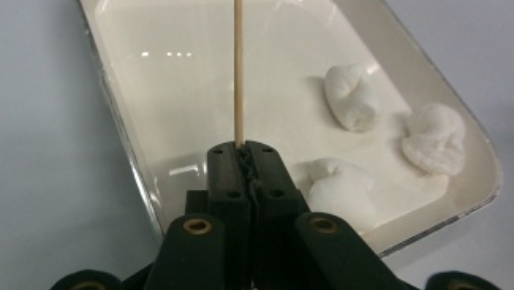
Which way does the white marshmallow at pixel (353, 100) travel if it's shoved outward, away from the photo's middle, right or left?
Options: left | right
right
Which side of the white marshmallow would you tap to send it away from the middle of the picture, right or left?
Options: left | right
left
